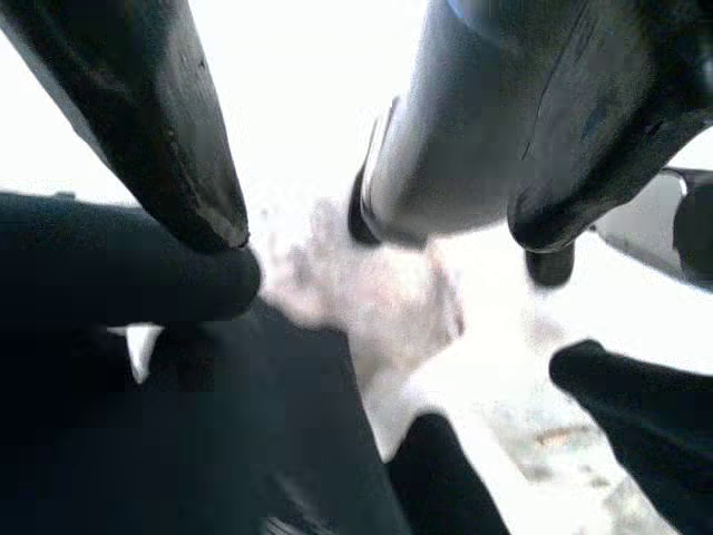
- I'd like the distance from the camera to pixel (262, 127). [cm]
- It's roughly 57.8 centimeters from the lens.
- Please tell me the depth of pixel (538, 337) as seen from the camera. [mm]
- Maybe 636 millimeters.
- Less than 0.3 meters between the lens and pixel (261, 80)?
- no
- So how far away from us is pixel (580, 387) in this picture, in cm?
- About 14.2 centimeters.
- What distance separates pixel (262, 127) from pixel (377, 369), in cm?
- Straight line: 35.9 centimeters.
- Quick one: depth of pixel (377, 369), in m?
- That's 0.620 meters.
